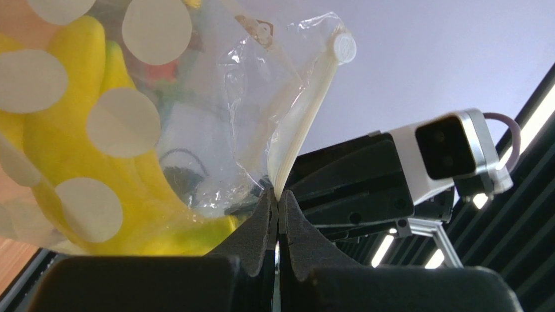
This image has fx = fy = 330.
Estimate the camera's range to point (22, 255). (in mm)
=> 369 mm
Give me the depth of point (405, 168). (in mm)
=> 234 mm
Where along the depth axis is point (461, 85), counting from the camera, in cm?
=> 87.8 cm
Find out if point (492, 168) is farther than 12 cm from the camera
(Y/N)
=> Y
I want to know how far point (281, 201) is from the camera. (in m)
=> 0.124 m
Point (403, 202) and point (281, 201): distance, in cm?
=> 13.1 cm
